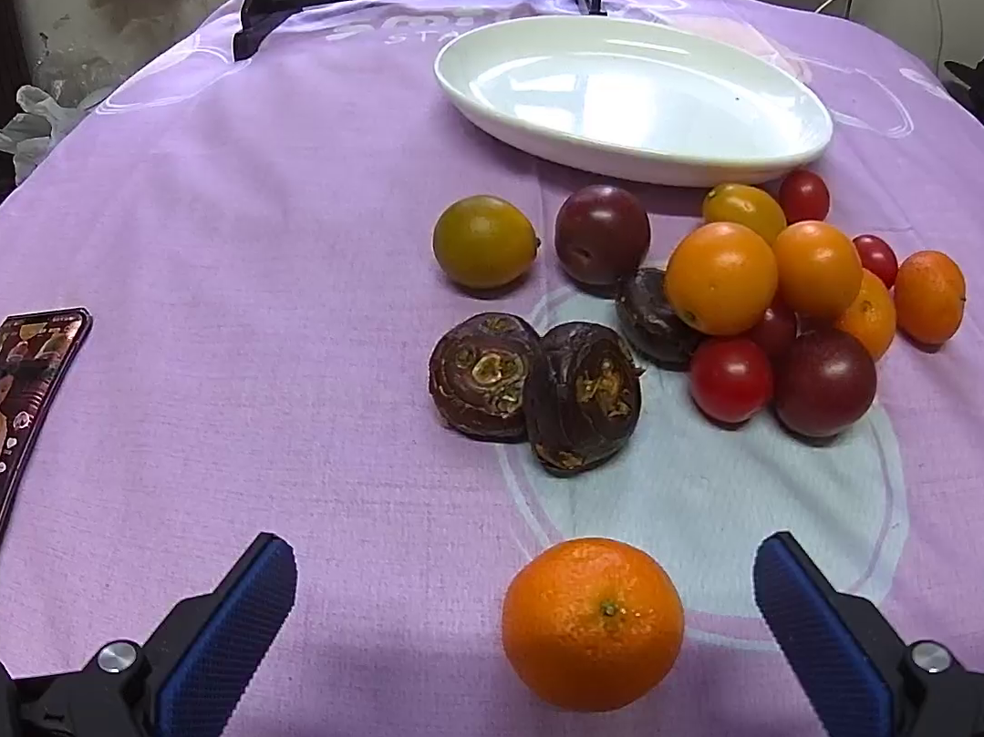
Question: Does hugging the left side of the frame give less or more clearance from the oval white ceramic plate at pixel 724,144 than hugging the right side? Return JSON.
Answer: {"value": "more"}

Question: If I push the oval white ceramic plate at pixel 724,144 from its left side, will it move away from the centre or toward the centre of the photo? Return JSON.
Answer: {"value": "away from the centre"}

